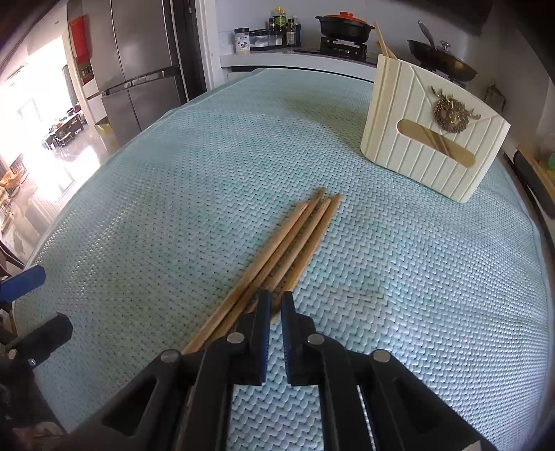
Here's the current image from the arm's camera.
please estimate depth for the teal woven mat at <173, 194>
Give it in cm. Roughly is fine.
The teal woven mat at <173, 194> sits about 19 cm away.
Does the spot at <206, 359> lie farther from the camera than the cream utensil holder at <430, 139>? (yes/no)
No
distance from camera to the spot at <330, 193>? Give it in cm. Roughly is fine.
Its depth is about 18 cm.
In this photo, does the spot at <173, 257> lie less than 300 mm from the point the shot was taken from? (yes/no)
Yes
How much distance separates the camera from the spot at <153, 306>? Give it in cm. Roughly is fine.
Looks like 13 cm.
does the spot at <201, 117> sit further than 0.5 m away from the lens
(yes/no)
No
